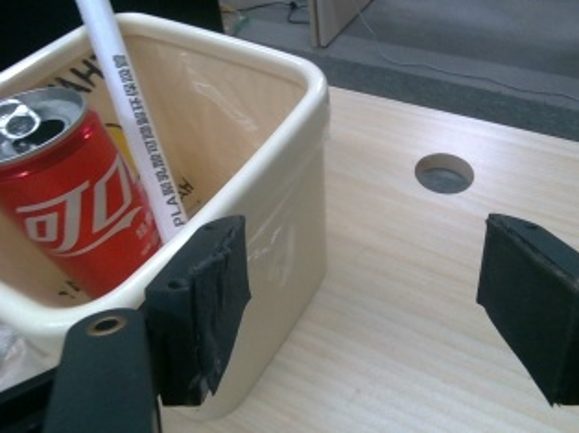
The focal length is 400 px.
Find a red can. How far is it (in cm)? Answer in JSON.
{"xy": [30, 150], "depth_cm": 15.9}
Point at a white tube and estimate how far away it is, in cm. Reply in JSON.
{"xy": [107, 46], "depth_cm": 21.0}
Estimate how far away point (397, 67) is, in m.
1.577
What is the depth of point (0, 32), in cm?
96.6
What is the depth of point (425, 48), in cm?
165.0
